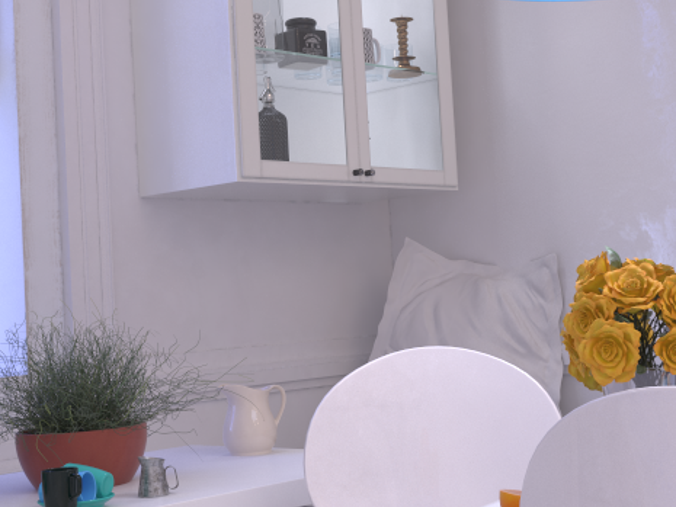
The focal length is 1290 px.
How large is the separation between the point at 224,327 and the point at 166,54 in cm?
76

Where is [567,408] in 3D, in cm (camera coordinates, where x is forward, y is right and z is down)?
(358, 64, 44)

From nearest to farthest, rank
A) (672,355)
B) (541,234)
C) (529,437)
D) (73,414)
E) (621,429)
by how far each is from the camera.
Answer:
(621,429)
(672,355)
(529,437)
(73,414)
(541,234)

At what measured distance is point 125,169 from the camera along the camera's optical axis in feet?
11.0

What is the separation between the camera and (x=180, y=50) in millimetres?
3260

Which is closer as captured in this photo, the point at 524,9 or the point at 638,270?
the point at 638,270

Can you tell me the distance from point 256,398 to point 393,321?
1.02 meters

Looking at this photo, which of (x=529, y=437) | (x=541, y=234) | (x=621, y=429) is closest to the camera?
(x=621, y=429)

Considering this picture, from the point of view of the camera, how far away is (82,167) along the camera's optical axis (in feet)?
10.7

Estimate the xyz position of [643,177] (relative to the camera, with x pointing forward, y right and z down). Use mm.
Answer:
(3391, 817, -202)

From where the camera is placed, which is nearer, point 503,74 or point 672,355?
point 672,355

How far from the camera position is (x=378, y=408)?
7.22 feet

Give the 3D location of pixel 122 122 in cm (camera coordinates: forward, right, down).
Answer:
(337, -55, -34)

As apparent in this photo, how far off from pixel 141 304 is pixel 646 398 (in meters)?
2.48

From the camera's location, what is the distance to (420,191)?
144 inches

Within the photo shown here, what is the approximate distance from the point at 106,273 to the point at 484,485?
4.66 ft

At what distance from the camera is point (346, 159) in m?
3.37

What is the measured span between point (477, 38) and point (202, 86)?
975 millimetres

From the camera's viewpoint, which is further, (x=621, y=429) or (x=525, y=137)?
(x=525, y=137)

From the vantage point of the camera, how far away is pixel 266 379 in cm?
362

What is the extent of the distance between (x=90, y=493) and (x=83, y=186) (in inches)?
50.1

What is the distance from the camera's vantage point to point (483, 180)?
12.4ft

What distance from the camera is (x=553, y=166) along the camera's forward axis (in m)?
3.60
